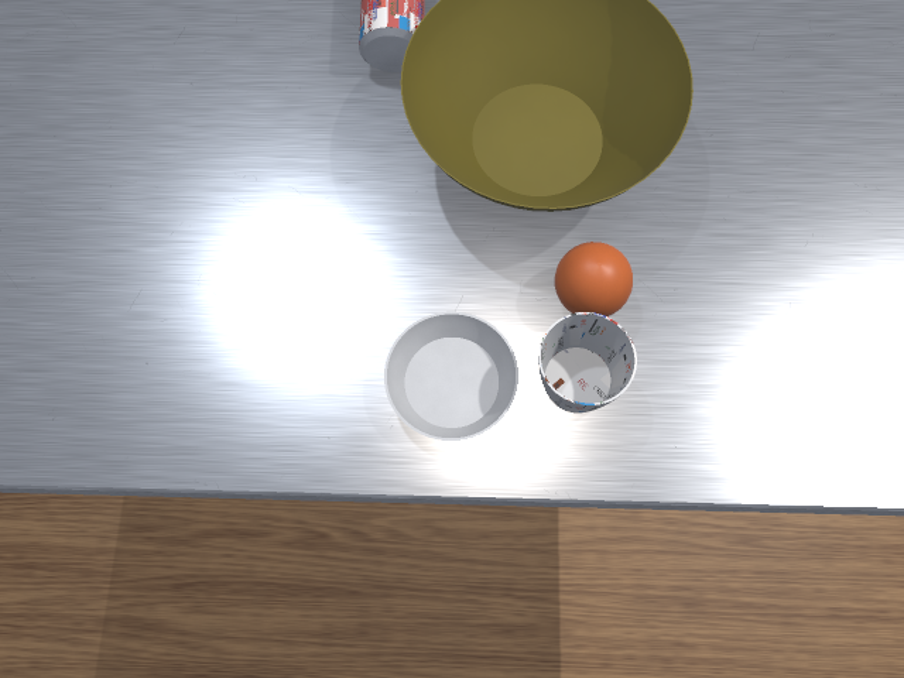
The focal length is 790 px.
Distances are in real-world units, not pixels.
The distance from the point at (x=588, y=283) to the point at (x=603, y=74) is 20.1 centimetres.
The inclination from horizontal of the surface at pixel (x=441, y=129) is 53 degrees.
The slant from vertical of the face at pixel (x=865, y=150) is 90 degrees.
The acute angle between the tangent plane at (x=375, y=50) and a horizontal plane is 90 degrees.
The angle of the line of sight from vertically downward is 19 degrees.
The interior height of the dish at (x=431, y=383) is 1.9 centimetres.
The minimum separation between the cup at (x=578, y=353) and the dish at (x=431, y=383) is 1.5 centimetres.
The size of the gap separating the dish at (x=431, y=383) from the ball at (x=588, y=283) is 4.9 centimetres.
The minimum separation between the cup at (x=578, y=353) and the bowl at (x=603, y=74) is 7.2 centimetres.
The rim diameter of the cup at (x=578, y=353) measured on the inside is 6.3 centimetres.
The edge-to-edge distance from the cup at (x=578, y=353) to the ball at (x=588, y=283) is 1.1 centimetres.
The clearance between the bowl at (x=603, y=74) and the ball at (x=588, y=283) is 2.6 centimetres.
